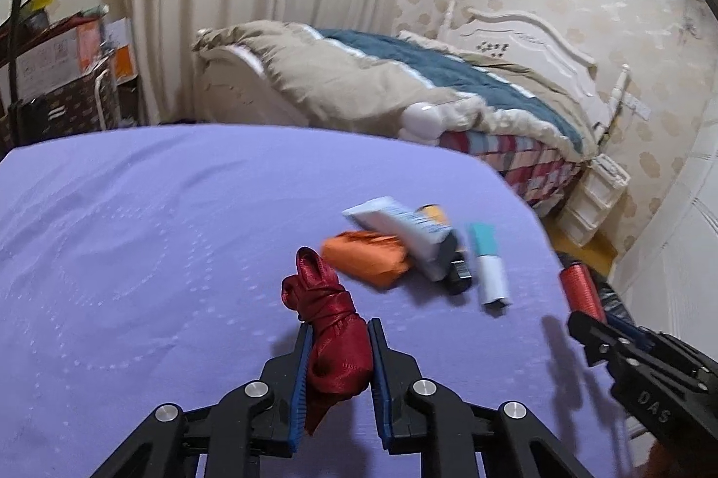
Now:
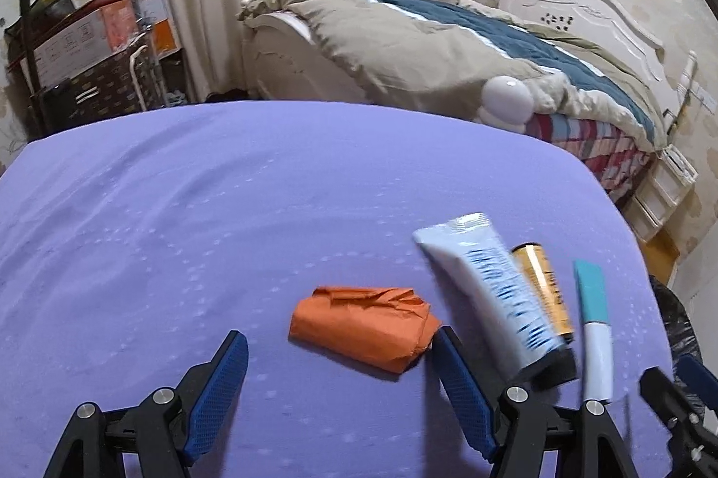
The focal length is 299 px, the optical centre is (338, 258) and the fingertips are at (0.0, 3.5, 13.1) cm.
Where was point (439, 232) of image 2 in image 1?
[362, 206]
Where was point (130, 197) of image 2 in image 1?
[136, 187]
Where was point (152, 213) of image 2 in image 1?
[159, 197]
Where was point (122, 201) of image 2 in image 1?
[130, 190]
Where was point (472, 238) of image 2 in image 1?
[384, 204]
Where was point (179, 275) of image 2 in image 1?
[188, 234]
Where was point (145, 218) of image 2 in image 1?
[153, 200]
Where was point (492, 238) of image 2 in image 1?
[400, 205]
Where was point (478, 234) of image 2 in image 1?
[389, 203]
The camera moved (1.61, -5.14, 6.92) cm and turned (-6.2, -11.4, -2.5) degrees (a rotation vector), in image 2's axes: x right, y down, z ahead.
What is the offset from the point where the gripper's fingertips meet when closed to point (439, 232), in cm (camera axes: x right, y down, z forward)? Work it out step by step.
Same point in image 1: (362, 206)
Lens distortion: small
With the camera's turn undone = (362, 206) rotated by (6.2, 11.4, 2.5) degrees = (428, 172)
Disparity in y = 172 - 232 = -60 px
Pixels from centre = 172 - 258 = -86 px
Depth = (focal length * move down - pixels from centre * move ahead) / disparity = (299 * (-5.14) - (-86) * 6.92) / (-60) = (-1536.86 - (-595.12)) / (-60) = -941.74 / (-60) = 15.7 cm
Right of the camera ~ 5.6 cm
Down from the camera ~ -1.4 cm
Offset = (right, down, depth) - fingertips = (5.6, -1.4, 15.7) - (0.0, 3.5, 13.1) = (5.6, -4.9, 2.6) cm
Between the fingers? no
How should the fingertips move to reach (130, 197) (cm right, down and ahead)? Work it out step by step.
Same point in image 1: (136, 187)
Lens distortion: large, but it mostly cancels out here
With the camera's turn undone = (136, 187) rotated by (6.2, 11.4, 2.5) degrees = (212, 154)
Disparity in x = 212 - 130 = 82 px
Pixels from centre = 212 - 338 = -126 px
Depth = (focal length * move right - pixels from centre * move ahead) / disparity = (299 * 1.61 - (-126) * 6.92) / 82 = (481.39 - (-871.92)) / 82 = 1353.31 / 82 = 16.5 cm
Right of the camera ~ -14.2 cm
Down from the camera ~ -4.2 cm
Offset = (right, down, depth) - fingertips = (-14.2, -4.2, 16.5) - (0.0, 3.5, 13.1) = (-14.2, -7.7, 3.4) cm
Between the fingers? no
